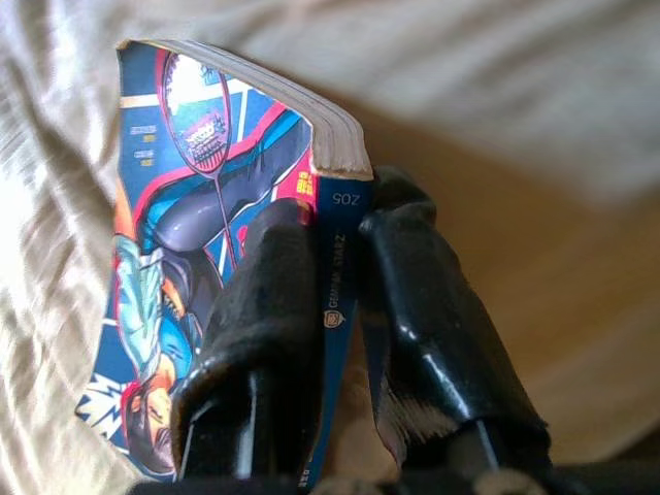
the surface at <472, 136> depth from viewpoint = 4.9 in
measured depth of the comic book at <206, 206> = 6.9 in
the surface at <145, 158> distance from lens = 8.0 in
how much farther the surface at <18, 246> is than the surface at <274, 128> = 5.3 in
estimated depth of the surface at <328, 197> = 3.1 in
